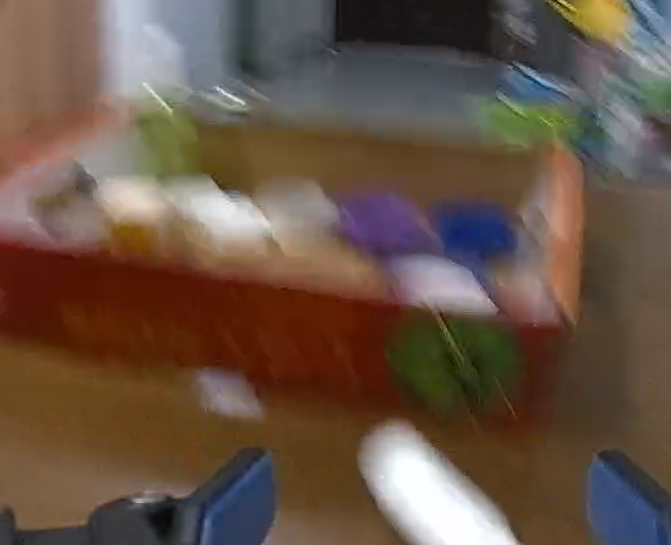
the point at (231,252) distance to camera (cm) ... 49.0
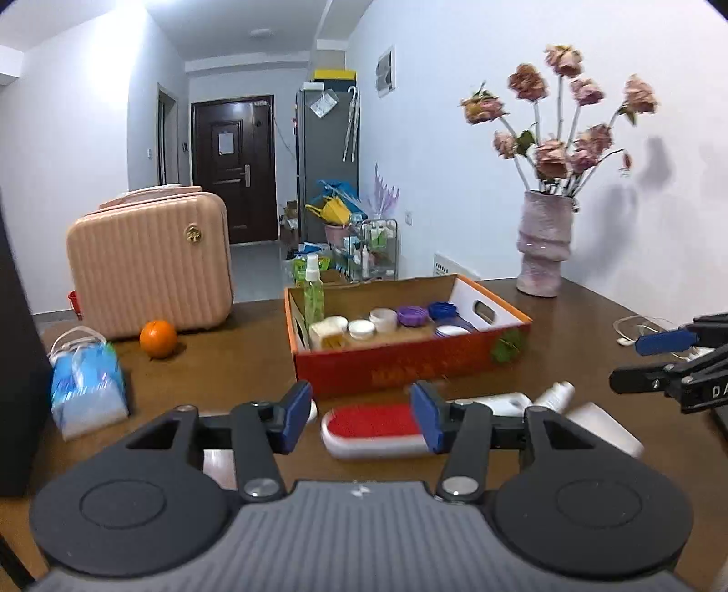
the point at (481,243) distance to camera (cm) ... 134.4
